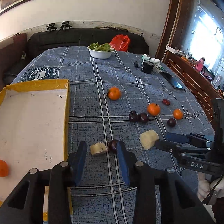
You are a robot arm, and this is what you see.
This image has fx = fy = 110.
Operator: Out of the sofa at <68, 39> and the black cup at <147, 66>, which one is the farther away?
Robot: sofa
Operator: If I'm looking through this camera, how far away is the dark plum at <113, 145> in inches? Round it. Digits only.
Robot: 7
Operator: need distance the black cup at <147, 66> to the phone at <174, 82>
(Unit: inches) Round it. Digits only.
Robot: 7
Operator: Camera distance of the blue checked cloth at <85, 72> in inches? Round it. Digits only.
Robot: 15
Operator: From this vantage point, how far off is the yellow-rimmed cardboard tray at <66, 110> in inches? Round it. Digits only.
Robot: 8
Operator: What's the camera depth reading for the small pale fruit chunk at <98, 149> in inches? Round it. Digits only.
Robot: 7
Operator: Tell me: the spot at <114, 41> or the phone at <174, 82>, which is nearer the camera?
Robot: phone at <174, 82>
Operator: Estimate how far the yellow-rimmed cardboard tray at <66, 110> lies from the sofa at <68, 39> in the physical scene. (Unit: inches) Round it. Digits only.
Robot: 57
